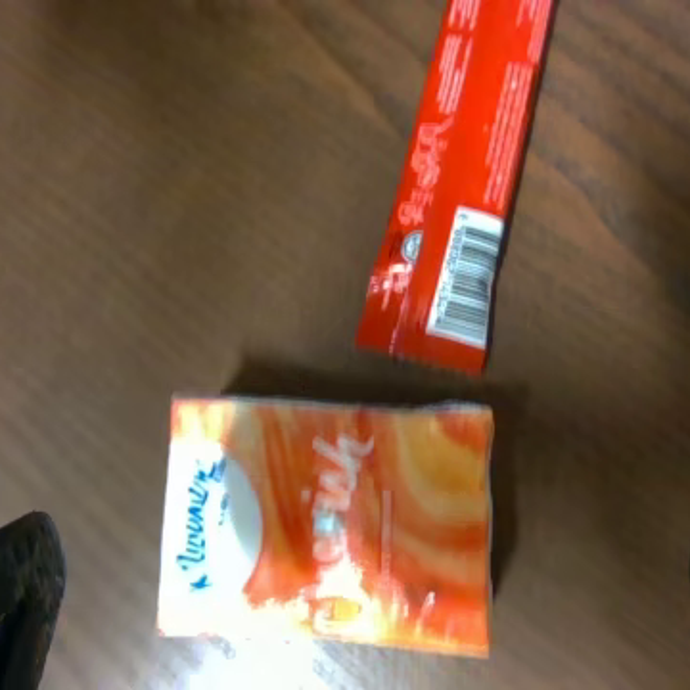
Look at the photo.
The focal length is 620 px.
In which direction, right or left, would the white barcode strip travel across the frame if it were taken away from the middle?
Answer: Right
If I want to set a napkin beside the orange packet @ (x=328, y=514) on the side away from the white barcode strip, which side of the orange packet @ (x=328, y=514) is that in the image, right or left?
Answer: Left
